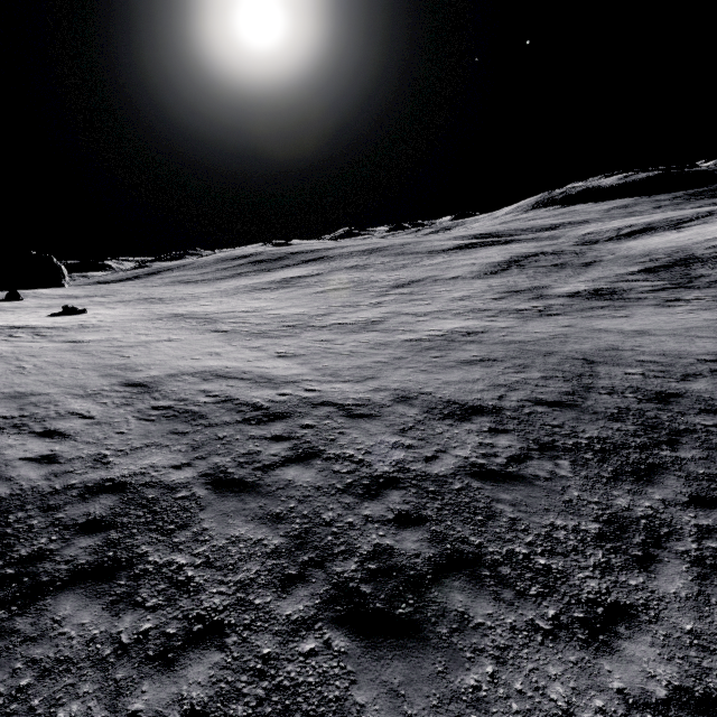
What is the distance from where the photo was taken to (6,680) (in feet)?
14.8

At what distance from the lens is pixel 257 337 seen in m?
19.0

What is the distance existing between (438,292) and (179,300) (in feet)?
90.6

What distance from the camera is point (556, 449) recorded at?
28.9 ft

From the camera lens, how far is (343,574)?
5941 mm

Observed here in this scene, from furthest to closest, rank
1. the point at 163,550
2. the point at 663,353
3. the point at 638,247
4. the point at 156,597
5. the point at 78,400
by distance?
the point at 638,247
the point at 663,353
the point at 78,400
the point at 163,550
the point at 156,597

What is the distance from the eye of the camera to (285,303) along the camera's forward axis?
31.4 meters

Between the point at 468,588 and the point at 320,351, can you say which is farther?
the point at 320,351

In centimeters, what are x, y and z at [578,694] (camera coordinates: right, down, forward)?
(271, 412, 441)

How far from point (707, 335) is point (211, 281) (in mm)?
62275

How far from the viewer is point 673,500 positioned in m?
7.12

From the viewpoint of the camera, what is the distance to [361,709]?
14.2 ft

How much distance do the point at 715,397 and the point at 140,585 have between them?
48.5 feet

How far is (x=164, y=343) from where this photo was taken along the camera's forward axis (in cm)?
1762

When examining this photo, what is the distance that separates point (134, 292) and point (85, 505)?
182ft

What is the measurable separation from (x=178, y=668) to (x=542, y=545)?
5.91m

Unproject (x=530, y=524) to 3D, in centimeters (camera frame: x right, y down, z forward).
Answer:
(325, 315, 678)

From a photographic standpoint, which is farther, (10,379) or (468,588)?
(10,379)

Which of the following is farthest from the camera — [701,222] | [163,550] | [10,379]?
[701,222]

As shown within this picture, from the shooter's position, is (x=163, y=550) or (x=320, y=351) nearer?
(x=163, y=550)

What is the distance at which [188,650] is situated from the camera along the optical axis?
4.86 meters

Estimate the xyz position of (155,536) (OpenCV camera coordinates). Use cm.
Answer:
(-372, 325, 657)

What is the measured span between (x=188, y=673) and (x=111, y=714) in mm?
837
